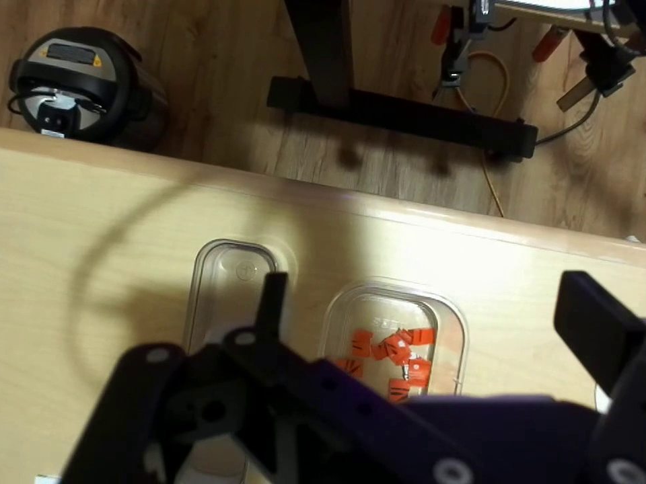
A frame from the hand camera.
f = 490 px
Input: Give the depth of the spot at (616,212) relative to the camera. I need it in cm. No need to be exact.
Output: 122
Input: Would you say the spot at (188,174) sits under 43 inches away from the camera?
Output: Yes.
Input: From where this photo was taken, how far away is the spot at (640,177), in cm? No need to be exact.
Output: 122
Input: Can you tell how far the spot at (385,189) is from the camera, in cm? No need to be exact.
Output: 126
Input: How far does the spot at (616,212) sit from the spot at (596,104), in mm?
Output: 275
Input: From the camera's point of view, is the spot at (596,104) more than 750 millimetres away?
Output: Yes.
